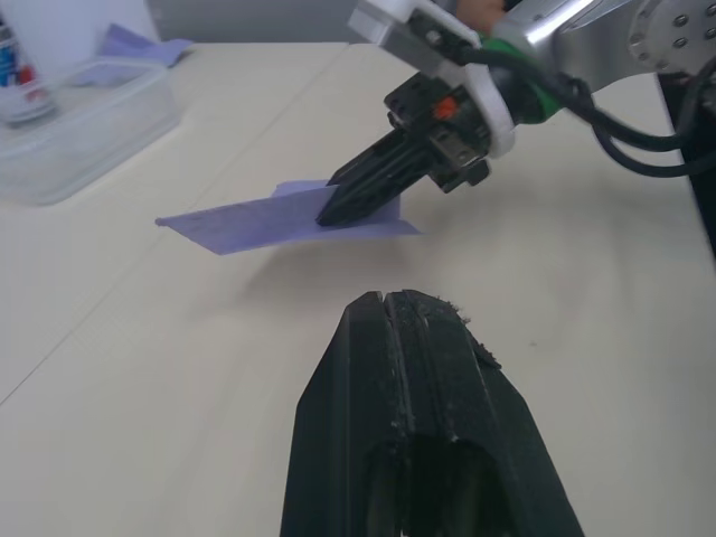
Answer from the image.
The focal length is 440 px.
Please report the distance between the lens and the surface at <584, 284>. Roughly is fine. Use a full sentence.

The estimated depth of the surface at <584, 284> from the camera is 278 mm.

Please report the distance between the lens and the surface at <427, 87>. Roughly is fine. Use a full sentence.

The estimated depth of the surface at <427, 87> from the camera is 226 mm.

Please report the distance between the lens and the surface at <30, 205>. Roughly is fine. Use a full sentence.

The estimated depth of the surface at <30, 205> from the camera is 428 mm.

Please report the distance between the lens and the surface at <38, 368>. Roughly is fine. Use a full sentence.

The estimated depth of the surface at <38, 368> from the camera is 283 mm.

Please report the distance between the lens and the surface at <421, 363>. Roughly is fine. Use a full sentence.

The estimated depth of the surface at <421, 363> from the camera is 65 mm.

